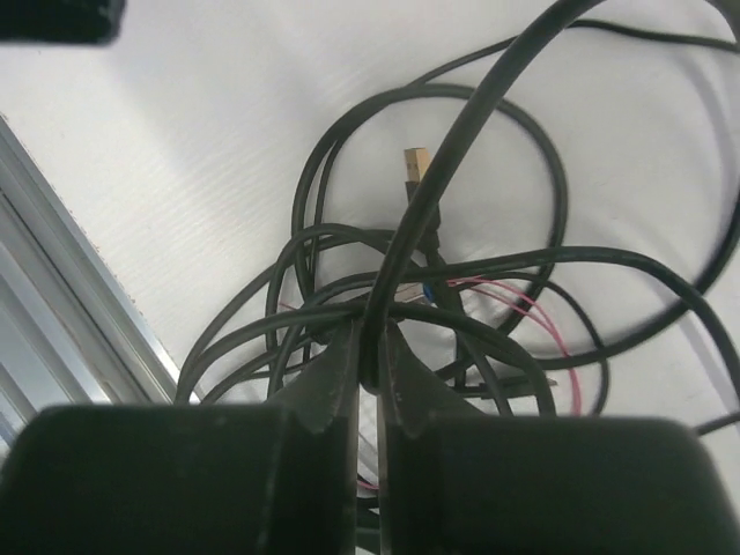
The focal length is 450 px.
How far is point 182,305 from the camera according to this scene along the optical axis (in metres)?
0.220

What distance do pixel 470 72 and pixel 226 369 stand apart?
7.12 inches

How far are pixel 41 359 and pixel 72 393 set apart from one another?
2.4cm

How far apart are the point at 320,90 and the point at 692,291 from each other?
7.46 inches

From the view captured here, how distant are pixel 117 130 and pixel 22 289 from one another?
95 mm

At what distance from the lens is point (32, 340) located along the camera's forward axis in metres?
0.227

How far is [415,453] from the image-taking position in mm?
41

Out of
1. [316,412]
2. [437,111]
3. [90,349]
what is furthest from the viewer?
[90,349]

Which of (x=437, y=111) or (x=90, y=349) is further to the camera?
(x=90, y=349)

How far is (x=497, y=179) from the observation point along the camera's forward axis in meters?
0.206

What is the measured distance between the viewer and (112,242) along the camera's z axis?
21.8 cm

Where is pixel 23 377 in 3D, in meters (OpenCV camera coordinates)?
(-0.183, 0.054, 0.229)

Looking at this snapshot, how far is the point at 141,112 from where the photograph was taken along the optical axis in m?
0.210

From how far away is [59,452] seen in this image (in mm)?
32

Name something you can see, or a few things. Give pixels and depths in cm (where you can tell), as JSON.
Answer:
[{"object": "black cable", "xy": [465, 125]}, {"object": "fine red-pink wire", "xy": [554, 331]}, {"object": "gold plug", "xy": [414, 164], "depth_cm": 18.3}]

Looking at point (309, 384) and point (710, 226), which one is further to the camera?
point (710, 226)

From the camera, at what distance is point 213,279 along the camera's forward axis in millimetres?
218

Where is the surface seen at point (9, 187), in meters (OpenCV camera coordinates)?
(-0.181, -0.042, 0.219)
